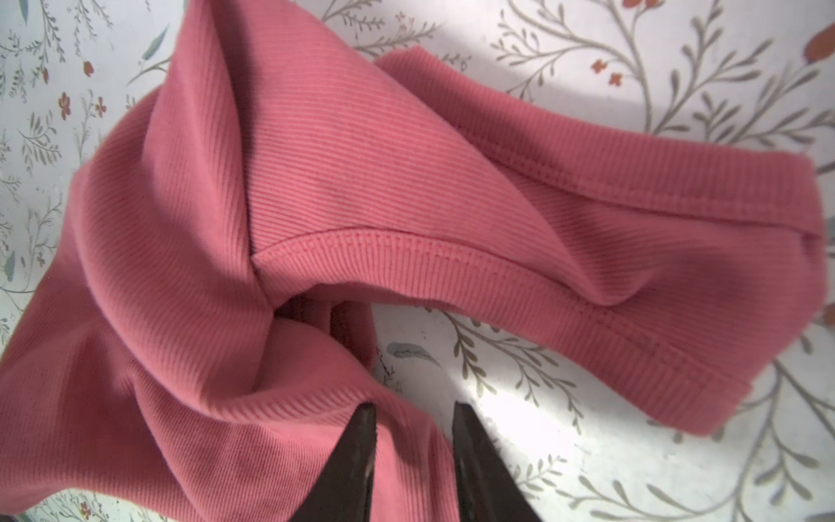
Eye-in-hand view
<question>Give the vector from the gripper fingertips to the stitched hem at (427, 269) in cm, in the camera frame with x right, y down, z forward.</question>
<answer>[0.5, -4.6, -0.8]</answer>
